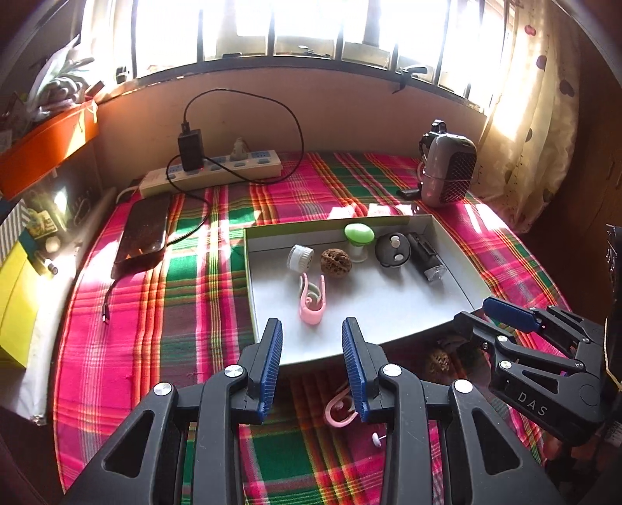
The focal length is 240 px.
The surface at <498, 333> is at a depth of 11.7 centimetres.
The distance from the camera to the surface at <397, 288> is 24.2 centimetres.
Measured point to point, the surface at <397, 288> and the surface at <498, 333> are 13.0 centimetres apart.
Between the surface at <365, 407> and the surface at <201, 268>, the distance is 22.5 centimetres.
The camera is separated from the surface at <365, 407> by 6.6 centimetres.
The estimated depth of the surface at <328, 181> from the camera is 39.6 centimetres.
